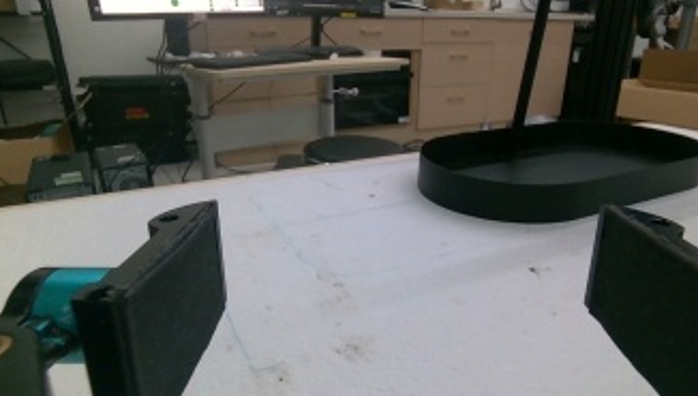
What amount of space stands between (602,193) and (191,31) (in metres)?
1.705

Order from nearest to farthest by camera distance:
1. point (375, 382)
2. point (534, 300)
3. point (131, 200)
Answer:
point (375, 382), point (534, 300), point (131, 200)

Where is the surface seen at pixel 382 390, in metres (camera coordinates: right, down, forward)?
(0.014, 0.078, 0.186)

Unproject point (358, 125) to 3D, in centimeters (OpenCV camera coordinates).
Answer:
(5.0, -36.8, 236.3)

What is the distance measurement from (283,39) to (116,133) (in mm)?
1033

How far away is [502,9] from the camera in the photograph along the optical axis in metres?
2.880

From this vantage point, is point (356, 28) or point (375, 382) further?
point (356, 28)

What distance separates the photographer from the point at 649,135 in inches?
20.98

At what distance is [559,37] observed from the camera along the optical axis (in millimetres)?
2654

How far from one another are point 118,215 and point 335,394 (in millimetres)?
274

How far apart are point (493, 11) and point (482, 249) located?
8.423ft

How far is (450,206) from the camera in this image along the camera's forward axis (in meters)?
0.389

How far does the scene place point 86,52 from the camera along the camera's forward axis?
2684 millimetres

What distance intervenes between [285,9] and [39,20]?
1.779m

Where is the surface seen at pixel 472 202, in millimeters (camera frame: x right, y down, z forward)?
(99, 4, 372)

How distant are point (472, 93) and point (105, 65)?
6.958ft

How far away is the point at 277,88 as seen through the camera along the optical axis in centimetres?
199.8

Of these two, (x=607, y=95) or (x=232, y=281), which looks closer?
(x=232, y=281)

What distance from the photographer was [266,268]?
29.0 centimetres

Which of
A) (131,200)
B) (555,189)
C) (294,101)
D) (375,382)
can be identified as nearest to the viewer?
(375,382)

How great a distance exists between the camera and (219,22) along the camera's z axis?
1798mm

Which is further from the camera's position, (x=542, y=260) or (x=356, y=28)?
(x=356, y=28)

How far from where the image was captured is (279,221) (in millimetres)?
367
